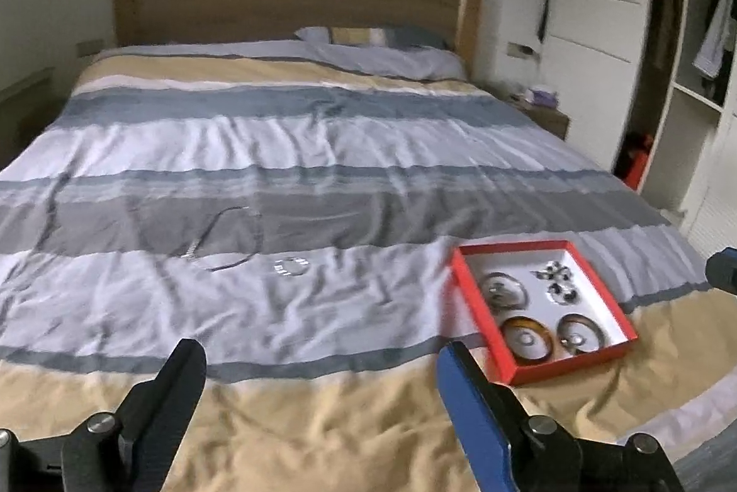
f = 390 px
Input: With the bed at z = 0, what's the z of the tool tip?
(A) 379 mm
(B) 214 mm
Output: B
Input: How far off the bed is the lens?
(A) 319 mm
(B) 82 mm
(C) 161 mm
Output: A
